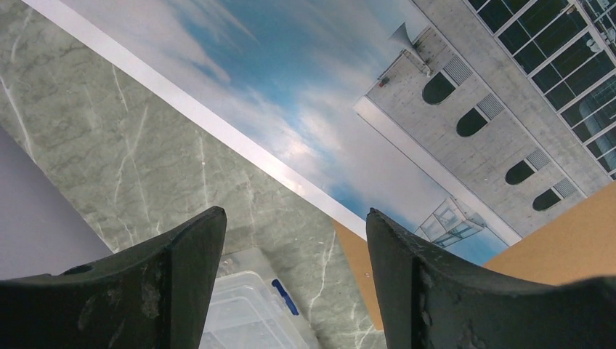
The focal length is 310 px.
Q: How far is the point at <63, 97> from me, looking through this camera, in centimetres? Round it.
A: 21 cm.
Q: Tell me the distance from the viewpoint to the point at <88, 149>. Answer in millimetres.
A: 229 mm.
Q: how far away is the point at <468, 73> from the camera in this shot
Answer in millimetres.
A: 191 mm.
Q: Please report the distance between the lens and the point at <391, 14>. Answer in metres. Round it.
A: 0.18 m.
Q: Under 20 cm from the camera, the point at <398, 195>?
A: No.
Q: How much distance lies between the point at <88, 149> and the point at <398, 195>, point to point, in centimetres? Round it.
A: 23 cm.
